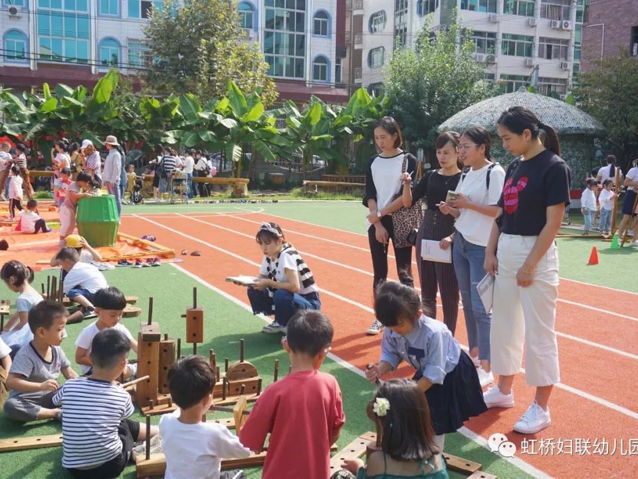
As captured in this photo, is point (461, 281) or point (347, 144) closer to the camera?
point (461, 281)

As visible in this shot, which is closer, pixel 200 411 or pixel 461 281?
pixel 200 411

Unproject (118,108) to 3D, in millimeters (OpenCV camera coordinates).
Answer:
(-7944, -5178, 27309)

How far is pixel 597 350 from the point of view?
6.64m

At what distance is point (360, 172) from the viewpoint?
3250cm

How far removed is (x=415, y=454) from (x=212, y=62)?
31770 millimetres

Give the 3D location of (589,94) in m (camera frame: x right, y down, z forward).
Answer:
(9.77, -5.23, 25.14)

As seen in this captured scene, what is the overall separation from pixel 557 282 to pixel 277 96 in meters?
31.4

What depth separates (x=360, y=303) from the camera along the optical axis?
27.9 feet

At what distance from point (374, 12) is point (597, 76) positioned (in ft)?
102

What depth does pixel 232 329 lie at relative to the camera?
711 centimetres

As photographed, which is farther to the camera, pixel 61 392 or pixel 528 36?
pixel 528 36

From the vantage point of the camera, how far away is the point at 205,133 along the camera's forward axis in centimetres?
2699

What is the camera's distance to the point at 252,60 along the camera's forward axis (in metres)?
33.4

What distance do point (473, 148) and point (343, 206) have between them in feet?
62.3

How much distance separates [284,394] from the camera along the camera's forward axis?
3.22 m

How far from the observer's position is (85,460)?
3762 millimetres

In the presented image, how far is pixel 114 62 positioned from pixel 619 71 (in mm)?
28873

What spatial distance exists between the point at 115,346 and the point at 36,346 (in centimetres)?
122

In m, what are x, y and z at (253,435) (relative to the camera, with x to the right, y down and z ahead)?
(-0.31, 0.93, 3.27)

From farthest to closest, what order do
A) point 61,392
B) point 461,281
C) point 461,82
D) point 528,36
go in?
1. point 528,36
2. point 461,82
3. point 461,281
4. point 61,392

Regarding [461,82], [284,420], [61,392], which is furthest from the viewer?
[461,82]

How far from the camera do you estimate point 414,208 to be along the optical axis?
6727 millimetres
